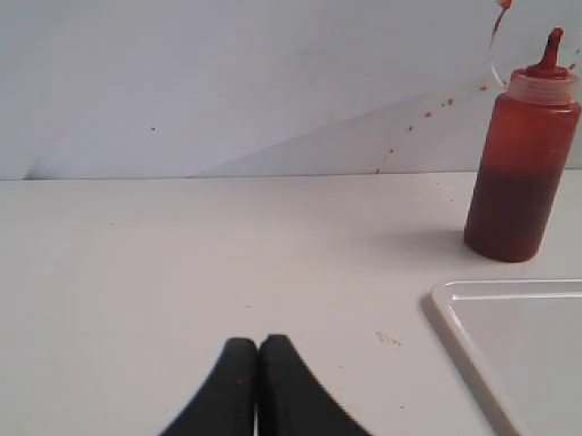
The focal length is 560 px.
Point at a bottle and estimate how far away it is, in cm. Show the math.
Location: (520, 182)
Endpoints: (491, 257), (562, 30)
Apparent size = √((562 − 491)² + (257 − 30)²) = 238 px
Actual size ≈ 20.3 cm
Depth = focal length × actual size ÷ apparent size = 560 × 20.3 ÷ 238 = 47.8 cm
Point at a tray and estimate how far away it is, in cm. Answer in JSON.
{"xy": [504, 342], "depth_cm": 42.7}
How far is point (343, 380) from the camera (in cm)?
38.9
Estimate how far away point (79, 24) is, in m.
0.57
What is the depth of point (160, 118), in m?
0.64
